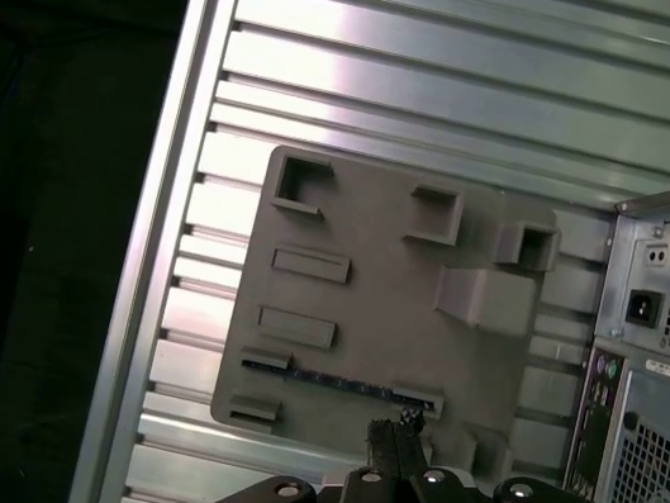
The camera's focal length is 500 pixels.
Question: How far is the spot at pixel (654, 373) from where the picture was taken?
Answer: That's 11.0 inches.

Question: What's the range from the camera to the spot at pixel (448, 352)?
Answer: About 14.3 inches.

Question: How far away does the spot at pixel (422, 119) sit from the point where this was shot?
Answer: About 14.8 inches.

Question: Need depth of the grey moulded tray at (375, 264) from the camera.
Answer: Looks like 14.4 inches.

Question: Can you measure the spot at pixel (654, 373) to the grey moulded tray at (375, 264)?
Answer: About 7.4 inches apart.

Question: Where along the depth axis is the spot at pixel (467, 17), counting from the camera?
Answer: 14.8 inches or so.

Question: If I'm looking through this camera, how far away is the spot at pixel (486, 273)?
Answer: Close to 9.0 inches.

